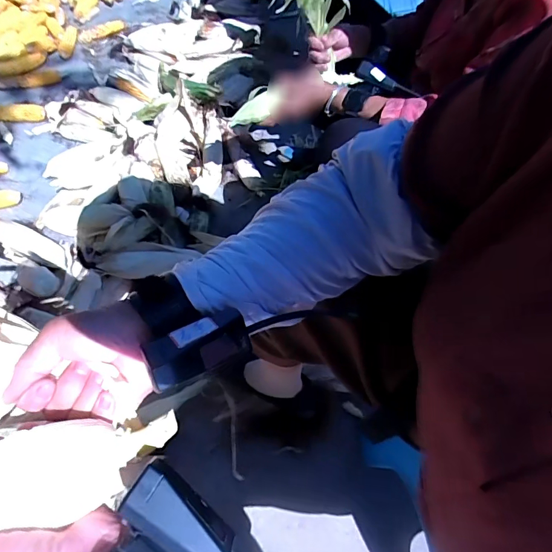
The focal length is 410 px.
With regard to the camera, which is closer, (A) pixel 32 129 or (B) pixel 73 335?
(B) pixel 73 335

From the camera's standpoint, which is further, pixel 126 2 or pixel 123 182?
pixel 126 2

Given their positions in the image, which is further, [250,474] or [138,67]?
[138,67]

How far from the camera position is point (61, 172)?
106.2 cm

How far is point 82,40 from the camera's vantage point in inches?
57.93

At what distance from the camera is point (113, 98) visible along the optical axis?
1168 mm

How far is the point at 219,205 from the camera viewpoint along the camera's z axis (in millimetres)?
1036

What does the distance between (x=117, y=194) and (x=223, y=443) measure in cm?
59.9

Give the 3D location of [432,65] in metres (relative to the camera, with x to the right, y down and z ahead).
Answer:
(0.265, -0.358, 0.698)

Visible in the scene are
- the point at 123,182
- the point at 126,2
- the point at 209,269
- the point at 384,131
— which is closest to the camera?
the point at 209,269

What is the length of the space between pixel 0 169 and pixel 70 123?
0.777ft

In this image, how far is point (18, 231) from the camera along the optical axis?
85.0cm

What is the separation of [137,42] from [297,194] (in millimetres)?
1336

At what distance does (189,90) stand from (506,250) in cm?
108.9

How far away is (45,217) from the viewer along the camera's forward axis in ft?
2.969

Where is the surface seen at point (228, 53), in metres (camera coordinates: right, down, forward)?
(-0.167, -0.788, 1.395)

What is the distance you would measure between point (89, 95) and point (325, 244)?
3.892 feet

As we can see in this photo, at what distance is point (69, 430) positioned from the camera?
0.252m

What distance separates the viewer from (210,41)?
4.646 feet

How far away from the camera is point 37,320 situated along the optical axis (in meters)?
0.735

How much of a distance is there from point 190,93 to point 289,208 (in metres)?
0.939

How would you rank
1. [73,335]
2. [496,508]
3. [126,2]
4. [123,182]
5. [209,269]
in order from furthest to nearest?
[126,2] > [123,182] > [209,269] > [73,335] > [496,508]

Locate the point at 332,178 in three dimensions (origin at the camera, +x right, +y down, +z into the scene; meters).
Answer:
(0.047, -0.083, 0.342)
